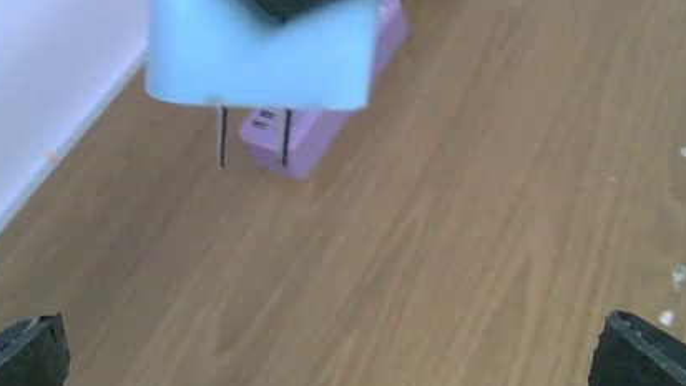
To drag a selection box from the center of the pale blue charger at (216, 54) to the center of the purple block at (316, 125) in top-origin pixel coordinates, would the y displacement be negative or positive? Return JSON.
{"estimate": "positive"}
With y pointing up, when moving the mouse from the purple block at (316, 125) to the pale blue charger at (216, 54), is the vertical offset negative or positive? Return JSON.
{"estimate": "positive"}
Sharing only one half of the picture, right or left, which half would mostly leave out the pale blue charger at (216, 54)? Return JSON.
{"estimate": "right"}
